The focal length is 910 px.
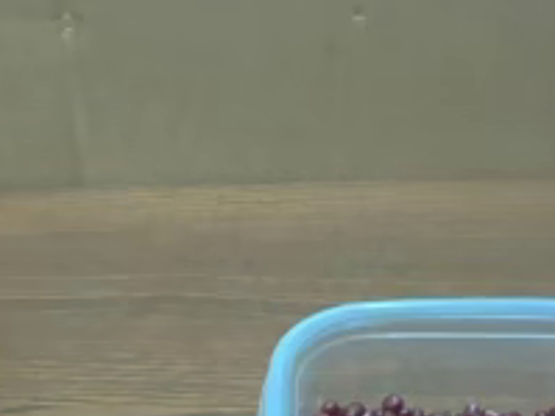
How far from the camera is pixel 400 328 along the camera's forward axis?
0.345m

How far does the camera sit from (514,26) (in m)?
0.594

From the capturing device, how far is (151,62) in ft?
1.998

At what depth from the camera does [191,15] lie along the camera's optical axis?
59.6 cm

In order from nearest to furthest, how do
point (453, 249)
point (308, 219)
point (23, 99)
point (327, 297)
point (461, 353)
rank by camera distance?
point (461, 353) → point (327, 297) → point (453, 249) → point (308, 219) → point (23, 99)

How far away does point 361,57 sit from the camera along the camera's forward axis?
60.4 cm

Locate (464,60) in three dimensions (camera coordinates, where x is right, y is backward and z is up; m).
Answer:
(0.115, -0.603, 0.093)

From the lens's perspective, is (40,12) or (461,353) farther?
(40,12)

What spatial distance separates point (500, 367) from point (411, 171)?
0.295 metres

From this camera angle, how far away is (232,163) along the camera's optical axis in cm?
63.6

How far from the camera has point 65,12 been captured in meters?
0.597

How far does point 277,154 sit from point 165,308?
0.589 ft

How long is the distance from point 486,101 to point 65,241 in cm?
28.5

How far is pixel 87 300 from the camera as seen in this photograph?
500 millimetres

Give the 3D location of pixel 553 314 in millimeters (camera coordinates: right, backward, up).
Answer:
(98, -348, -39)

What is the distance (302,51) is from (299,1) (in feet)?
0.108

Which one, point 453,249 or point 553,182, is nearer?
point 453,249

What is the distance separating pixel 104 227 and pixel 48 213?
4.9cm

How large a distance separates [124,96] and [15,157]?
0.096 metres

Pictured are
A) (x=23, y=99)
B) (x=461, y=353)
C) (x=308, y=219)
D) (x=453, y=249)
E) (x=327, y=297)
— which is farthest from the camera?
(x=23, y=99)

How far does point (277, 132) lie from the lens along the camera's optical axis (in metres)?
0.626

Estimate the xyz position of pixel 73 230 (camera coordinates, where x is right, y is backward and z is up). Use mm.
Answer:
(-134, -580, -15)
